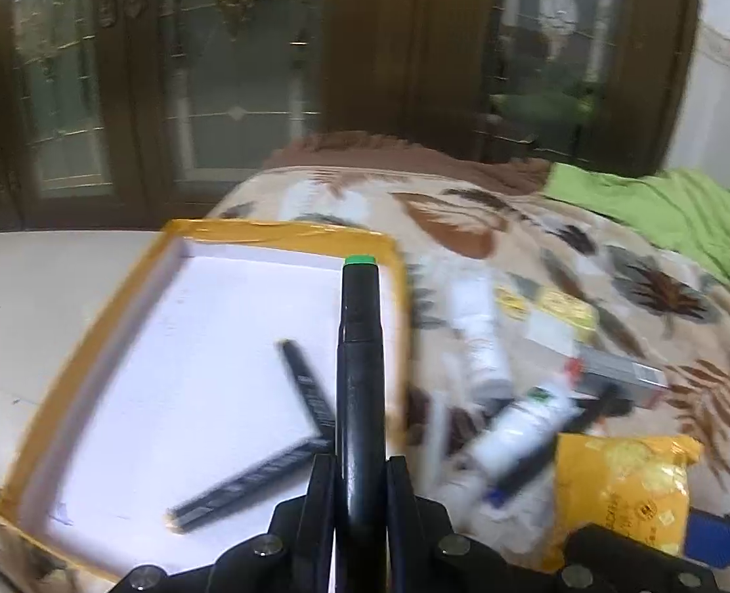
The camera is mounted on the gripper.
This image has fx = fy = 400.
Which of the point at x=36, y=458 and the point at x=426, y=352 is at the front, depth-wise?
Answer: The point at x=36, y=458 is nearer.
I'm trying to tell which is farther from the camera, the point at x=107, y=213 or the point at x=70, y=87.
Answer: The point at x=107, y=213, I'd say.
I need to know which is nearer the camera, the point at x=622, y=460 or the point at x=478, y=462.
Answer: Pretty sure it's the point at x=622, y=460.
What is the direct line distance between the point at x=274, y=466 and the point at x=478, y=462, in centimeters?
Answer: I get 12.3 cm.
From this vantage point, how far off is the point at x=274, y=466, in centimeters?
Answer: It's about 20.7 cm away.
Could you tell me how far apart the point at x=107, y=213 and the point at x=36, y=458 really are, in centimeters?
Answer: Roughly 146.3 cm in a straight line.
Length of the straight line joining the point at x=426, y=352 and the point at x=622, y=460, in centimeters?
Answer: My estimate is 21.1 cm.
